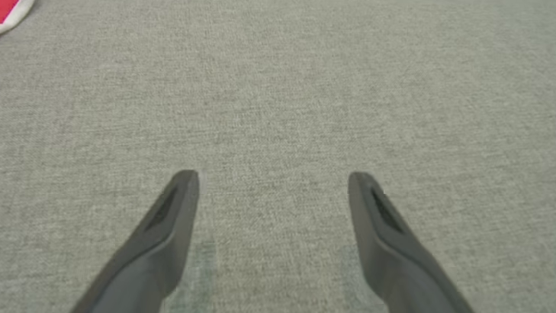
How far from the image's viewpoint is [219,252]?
4.74 inches

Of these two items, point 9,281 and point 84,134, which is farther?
point 84,134

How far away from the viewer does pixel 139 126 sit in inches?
6.15

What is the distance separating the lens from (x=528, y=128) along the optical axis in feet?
0.58

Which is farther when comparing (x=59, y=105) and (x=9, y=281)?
(x=59, y=105)

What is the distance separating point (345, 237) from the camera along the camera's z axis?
0.13 m

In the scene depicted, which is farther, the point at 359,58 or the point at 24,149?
the point at 359,58

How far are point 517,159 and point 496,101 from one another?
0.04 m

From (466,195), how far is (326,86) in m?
0.08

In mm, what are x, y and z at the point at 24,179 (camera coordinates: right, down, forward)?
(-94, 8, 133)

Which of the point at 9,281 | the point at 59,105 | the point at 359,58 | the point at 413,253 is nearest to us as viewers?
the point at 413,253

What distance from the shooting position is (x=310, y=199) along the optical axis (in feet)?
0.45

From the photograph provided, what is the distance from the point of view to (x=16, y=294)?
105mm

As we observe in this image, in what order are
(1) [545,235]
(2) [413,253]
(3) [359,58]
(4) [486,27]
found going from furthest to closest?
(4) [486,27], (3) [359,58], (1) [545,235], (2) [413,253]

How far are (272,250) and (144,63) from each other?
12.3cm

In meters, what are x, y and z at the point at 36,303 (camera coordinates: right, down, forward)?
(-0.071, 0.043, 0.104)

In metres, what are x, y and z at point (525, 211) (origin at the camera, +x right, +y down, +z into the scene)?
(0.094, 0.021, 0.144)

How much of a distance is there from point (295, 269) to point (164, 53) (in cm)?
13.9

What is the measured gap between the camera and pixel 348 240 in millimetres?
128

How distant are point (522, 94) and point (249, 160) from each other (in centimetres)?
15.2

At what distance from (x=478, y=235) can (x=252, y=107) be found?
0.342 ft

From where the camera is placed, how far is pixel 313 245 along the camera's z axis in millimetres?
125

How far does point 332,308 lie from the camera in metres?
0.11
